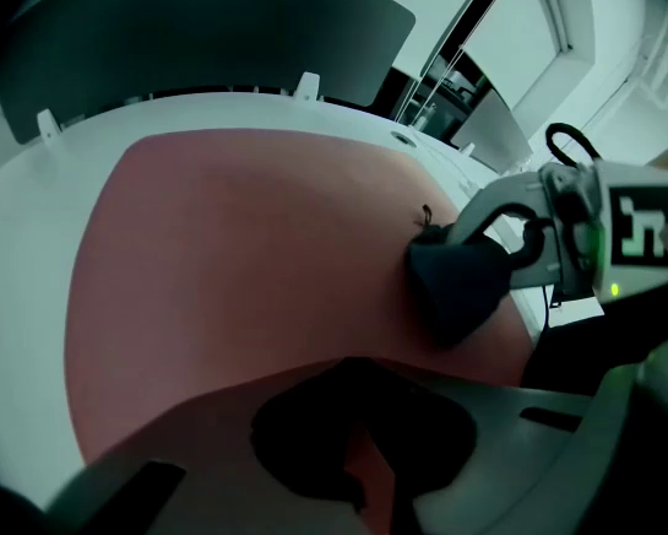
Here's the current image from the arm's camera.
- Work out which of the surface at 403,297 and the surface at 340,207 is closer to the camera. Use a full sentence.
- Out of the surface at 403,297 and the surface at 340,207, closest to the camera is the surface at 403,297.
- Checking: how far is the surface at 282,350 from my camera right now in mm? Tell me briefly.
- The depth of the surface at 282,350 is 101 millimetres.
- So how far away from us is the surface at 519,355 in this picture in mm? Use a full sentence.
- The distance from the camera to the surface at 519,355 is 142 millimetres.
- How much more distant than the surface at 423,339 is the surface at 326,211 in mm? Use a full sentence.
- The depth offset of the surface at 326,211 relative to the surface at 423,339 is 36 millimetres.
- Depth estimate for the surface at 357,242, please. Report lengths in mm. Use a full sentence.
- The camera sees the surface at 357,242 at a depth of 157 millimetres.
